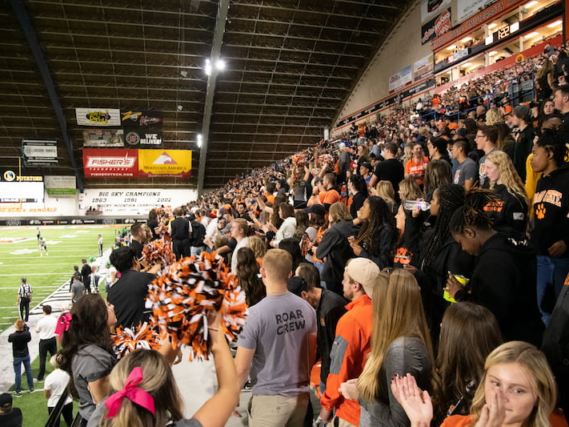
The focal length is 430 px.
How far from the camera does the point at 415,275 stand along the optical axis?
280 cm

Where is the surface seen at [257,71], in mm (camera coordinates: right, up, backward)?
(-1721, 8938, -26901)

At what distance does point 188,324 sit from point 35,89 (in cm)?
3087

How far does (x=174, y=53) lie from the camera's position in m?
25.5

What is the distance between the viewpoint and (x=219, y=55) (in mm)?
24520

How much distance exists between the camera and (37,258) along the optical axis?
21.6 m

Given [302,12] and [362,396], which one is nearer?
[362,396]

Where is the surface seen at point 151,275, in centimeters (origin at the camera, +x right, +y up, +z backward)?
(-125, -58, -400)

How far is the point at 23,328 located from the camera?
25.5ft

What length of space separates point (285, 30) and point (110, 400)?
26.5m

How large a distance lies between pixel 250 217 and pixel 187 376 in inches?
176

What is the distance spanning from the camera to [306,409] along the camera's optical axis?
8.95ft

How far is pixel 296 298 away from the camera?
2.76 meters

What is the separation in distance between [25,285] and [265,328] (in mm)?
11227

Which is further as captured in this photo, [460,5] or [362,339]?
[460,5]

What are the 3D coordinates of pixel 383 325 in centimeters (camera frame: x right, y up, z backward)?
(47, -53, -200)

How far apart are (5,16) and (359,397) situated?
27959 millimetres

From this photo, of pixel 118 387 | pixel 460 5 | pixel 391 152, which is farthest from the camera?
pixel 460 5

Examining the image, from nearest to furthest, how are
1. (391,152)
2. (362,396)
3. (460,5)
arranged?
(362,396), (391,152), (460,5)

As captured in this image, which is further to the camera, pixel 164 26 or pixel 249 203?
pixel 164 26

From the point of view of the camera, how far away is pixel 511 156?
4789mm

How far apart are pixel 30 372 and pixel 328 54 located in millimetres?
24917

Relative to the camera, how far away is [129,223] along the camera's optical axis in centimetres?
3749
